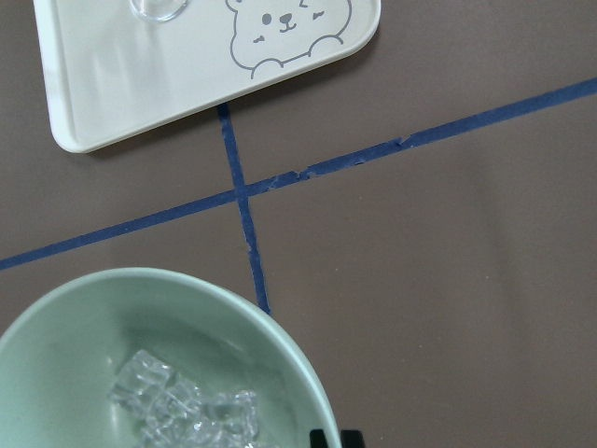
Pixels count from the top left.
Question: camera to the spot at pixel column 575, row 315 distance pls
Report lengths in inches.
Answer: 10.9

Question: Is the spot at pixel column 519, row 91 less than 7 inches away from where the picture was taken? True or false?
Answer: False.

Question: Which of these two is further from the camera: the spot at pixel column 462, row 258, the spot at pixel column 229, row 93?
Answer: spot at pixel column 229, row 93

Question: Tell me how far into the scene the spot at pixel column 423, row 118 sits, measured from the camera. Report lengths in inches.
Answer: 12.3

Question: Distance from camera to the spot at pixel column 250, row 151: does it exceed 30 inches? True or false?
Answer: False.

